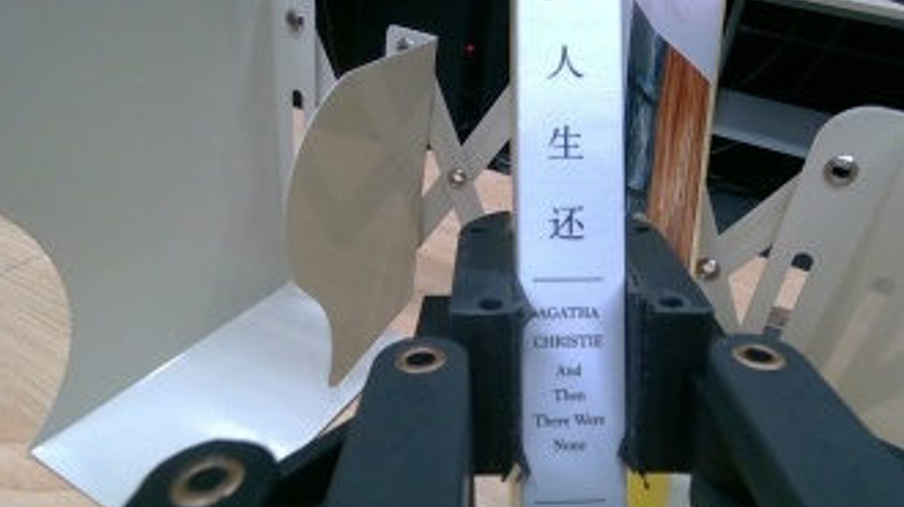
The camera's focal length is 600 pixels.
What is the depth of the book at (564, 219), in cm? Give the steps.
Real span ≈ 1.5 cm
Edges: (513, 219), (623, 219)
Span in the image = 623 − 513 = 110 px
Distance = focal length × real span / span in the image = 600 × 1.5 / 110 = 8.2 cm
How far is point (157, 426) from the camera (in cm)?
24.4
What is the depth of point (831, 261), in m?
0.206
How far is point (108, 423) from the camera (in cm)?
24.2
